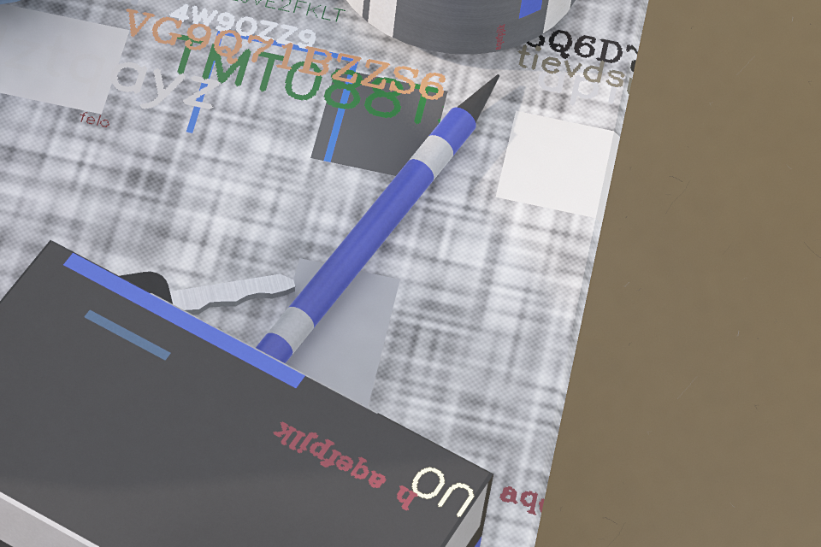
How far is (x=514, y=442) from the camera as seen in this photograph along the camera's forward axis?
2.621ft

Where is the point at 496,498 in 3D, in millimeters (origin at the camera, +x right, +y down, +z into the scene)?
(22, 57, 789)

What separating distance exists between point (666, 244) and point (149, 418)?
0.925 m

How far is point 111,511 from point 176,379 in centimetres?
3.8

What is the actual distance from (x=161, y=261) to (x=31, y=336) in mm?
117

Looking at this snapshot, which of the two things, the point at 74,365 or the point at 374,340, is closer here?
the point at 74,365

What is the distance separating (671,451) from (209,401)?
2.780 feet

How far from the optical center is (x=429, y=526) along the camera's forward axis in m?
0.688

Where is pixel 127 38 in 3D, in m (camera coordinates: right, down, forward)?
(-0.079, -0.065, 0.866)

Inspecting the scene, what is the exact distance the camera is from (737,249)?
1.604 meters

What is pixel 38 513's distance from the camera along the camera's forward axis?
2.239ft

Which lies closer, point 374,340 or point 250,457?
point 250,457

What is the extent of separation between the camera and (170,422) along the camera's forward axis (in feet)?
2.292

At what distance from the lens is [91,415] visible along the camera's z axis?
69.8 centimetres

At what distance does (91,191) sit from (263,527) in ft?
0.581

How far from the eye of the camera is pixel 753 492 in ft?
4.986

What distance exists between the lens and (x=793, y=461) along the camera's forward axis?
5.026ft

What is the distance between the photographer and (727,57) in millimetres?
1678

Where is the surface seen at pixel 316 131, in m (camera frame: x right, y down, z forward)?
(-0.026, -0.039, 0.852)

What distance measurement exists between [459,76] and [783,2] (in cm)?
86.3
